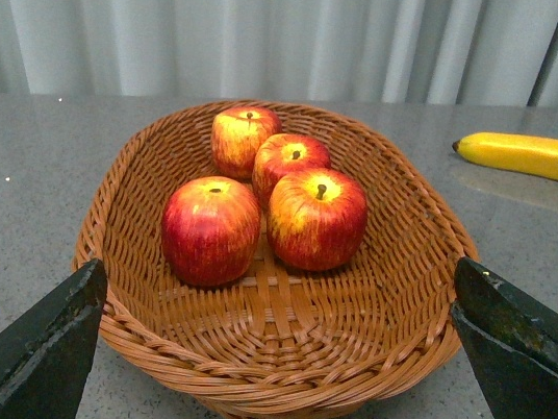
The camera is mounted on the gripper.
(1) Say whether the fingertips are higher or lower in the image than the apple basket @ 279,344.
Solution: The fingertips are higher in the image.
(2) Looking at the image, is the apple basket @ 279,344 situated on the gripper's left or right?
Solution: Right, no doubt.
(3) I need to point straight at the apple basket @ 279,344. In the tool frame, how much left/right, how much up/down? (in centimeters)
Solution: You'd move 1.7 centimeters right and 14.0 centimeters down.
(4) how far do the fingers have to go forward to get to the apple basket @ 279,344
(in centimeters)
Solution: 8.7 centimeters.
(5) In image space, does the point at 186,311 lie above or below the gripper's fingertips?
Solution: The point at 186,311 appears below the gripper's fingertips in the 2D image.
